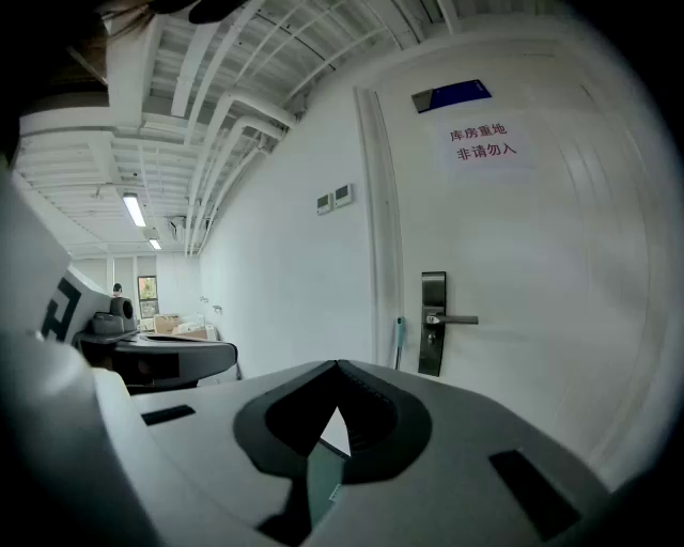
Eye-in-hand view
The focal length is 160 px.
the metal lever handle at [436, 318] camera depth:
44.1cm
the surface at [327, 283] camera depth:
73.0cm
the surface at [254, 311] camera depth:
124.7cm
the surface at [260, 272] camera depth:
115.4cm
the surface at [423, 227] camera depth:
46.4cm
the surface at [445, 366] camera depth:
42.2cm
